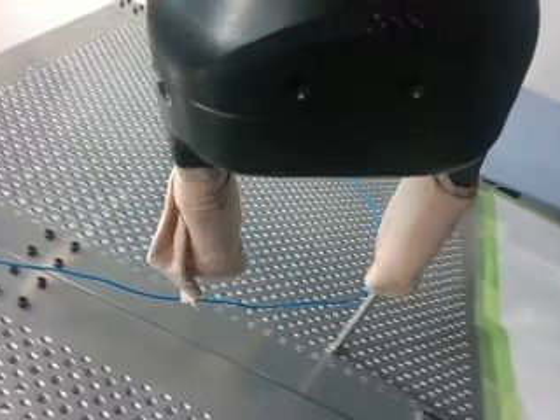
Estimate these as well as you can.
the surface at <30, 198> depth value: 0.60 m
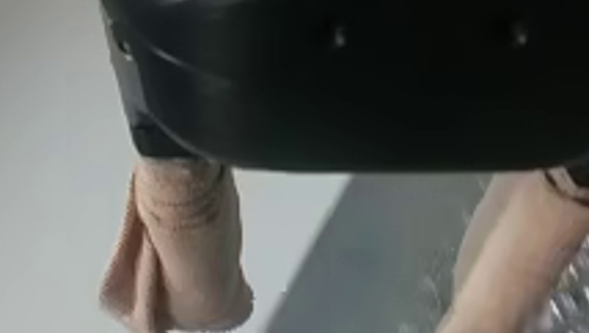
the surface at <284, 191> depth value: 0.35 m
